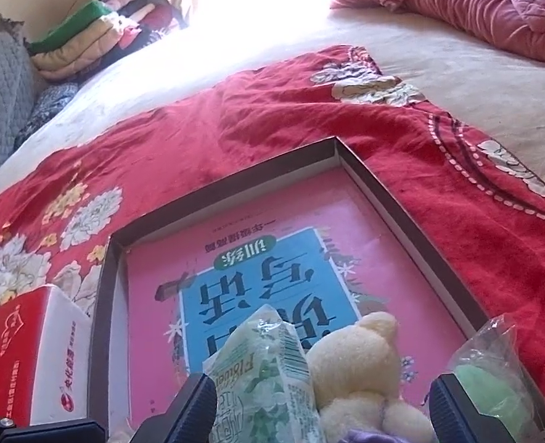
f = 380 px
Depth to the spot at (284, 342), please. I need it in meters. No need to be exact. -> 0.15 meters.
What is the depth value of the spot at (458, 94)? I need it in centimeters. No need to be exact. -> 40 centimeters.
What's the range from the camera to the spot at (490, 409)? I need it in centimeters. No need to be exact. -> 11 centimeters.
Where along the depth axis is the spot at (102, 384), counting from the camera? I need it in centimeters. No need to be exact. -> 22 centimeters.
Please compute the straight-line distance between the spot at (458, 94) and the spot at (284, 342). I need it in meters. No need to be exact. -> 0.39 meters.
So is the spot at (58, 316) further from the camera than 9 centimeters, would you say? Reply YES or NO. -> YES.
